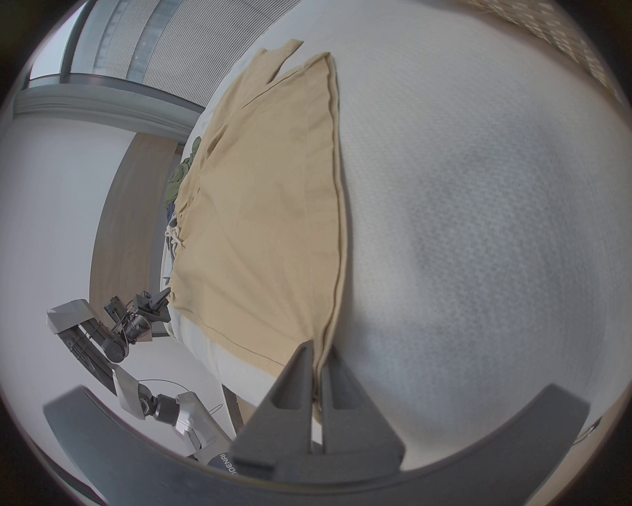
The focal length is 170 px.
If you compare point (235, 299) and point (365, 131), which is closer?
point (365, 131)

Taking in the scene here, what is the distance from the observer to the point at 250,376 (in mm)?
122

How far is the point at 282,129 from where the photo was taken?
0.375ft

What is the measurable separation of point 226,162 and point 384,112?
17.1 cm

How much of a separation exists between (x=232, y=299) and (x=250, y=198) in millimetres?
87

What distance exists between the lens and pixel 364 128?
0.07m

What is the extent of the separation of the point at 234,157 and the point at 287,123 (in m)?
0.07

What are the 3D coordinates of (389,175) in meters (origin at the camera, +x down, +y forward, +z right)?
(-0.033, 0.063, 0.031)

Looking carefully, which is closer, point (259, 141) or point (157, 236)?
point (259, 141)

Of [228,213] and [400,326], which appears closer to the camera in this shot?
[400,326]

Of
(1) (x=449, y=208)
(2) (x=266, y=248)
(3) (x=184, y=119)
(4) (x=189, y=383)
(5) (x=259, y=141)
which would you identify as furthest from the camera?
(3) (x=184, y=119)

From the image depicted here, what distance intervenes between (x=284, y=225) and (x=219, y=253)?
96 millimetres

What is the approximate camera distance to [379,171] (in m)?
0.07

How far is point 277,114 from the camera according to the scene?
12.0 cm

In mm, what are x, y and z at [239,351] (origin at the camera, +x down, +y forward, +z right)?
(86, 131, -67)

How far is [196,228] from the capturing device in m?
0.24

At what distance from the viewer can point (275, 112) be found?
0.12 m

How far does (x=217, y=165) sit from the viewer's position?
0.588ft

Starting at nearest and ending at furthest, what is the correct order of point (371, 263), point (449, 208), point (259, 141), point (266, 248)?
point (449, 208)
point (371, 263)
point (266, 248)
point (259, 141)

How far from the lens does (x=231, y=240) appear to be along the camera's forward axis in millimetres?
137

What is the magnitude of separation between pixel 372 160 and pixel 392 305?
62mm

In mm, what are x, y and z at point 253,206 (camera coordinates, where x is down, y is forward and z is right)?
(-36, 122, -46)

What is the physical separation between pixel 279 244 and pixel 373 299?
6.5 centimetres
